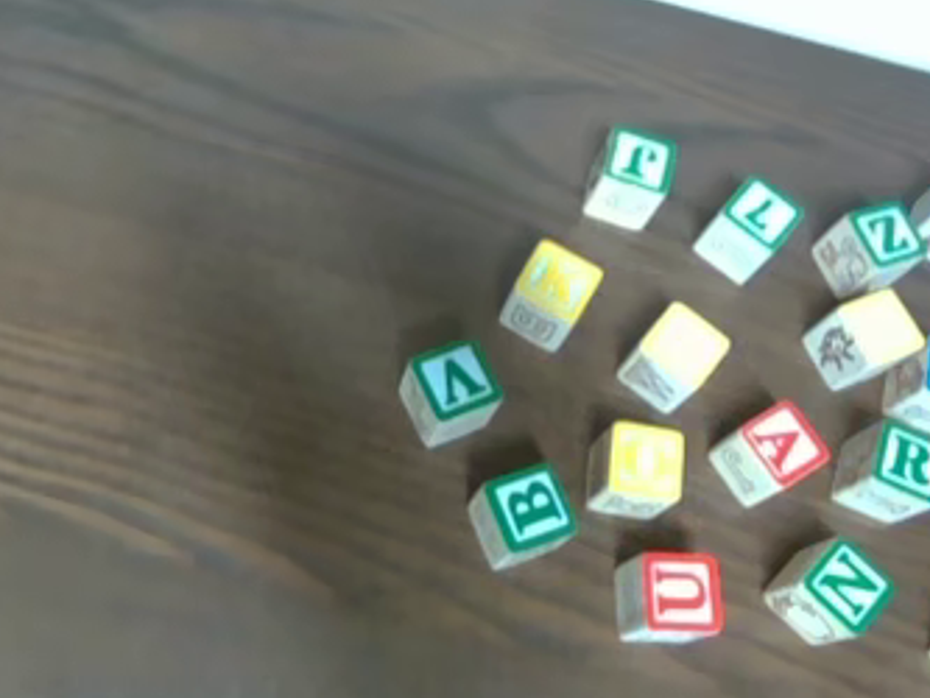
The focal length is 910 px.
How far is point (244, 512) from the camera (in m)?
0.37
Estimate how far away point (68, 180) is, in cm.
41.4
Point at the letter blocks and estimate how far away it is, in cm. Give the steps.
Location: (906, 470)
Edge pixels: (875, 517), (908, 431)
Apparent size = sqrt((908 - 875)^2 + (517 - 431)^2) = 92 px
True size ≈ 3.8 cm
Depth = focal length * true size / apparent size = 910 * 3.8 / 92 = 37.6 cm
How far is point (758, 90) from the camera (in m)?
0.47
